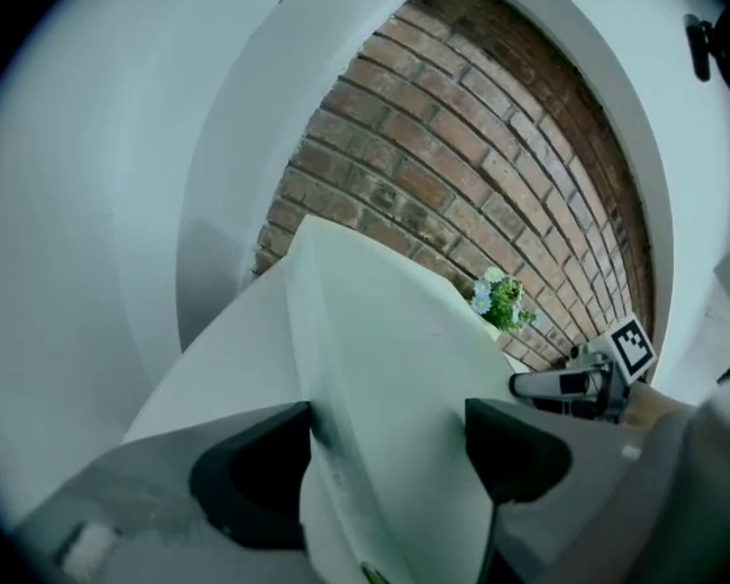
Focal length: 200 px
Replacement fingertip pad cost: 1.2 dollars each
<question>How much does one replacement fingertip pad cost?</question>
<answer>1.2 dollars</answer>
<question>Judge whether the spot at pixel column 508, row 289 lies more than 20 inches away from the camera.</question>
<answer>No.</answer>
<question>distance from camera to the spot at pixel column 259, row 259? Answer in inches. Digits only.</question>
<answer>15.6</answer>
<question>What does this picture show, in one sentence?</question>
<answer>It shows a wide-angle view from your wrist of a pale object between two dark gripper fingertips, in front of a brick-lined arch with a small flowering plant.</answer>
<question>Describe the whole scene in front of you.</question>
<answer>A pale, smooth object with an angled edge sits between the dark-tipped fingers of your gripper. Behind it is an arched recess lined with brick and framed by white walls, with a small plant with pale flowers near the bricks. On the right, another gripper-like device carrying a black and white square marker is visible, apparently with a hand or arm next to it.</answer>
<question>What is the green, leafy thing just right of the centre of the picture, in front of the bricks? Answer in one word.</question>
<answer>Plant</answer>
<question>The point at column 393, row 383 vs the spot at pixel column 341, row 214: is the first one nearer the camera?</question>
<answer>Yes.</answer>
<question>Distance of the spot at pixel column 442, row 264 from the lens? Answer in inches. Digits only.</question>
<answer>15.5</answer>
